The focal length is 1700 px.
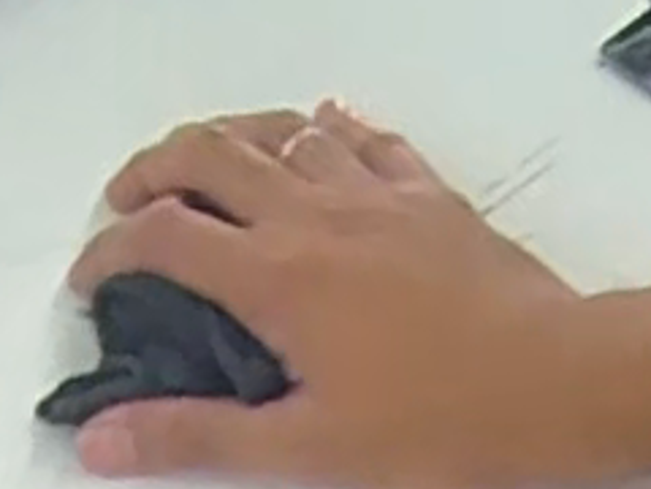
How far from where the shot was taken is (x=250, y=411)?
462 mm

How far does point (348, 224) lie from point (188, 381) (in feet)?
0.20

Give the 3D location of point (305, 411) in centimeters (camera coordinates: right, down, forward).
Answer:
(-0.5, 4.5, 45.6)

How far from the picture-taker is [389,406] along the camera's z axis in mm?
451

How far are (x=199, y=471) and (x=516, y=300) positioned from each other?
0.10 meters

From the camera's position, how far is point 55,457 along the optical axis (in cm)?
47.5

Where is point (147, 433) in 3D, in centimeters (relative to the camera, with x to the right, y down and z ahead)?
(-4.9, 5.2, 46.5)

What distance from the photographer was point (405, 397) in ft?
1.48

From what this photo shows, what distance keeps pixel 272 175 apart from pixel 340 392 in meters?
0.07

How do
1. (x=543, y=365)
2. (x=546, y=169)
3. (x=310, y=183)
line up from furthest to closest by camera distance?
(x=546, y=169), (x=310, y=183), (x=543, y=365)

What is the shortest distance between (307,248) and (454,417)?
0.200 feet

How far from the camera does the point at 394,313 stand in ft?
1.48

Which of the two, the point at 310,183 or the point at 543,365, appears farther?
the point at 310,183

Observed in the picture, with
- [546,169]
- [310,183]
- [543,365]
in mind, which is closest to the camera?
[543,365]

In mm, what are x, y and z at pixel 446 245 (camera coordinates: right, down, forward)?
(33, 0, 470)

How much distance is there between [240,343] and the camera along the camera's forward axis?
464mm

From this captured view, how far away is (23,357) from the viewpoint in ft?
1.68

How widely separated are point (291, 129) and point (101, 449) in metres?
0.11

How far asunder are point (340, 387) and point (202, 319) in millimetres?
45

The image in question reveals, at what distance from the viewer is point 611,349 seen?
1.447 ft

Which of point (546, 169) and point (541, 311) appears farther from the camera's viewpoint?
point (546, 169)

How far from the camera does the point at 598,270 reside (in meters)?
0.55

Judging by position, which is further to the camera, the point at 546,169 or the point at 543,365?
the point at 546,169
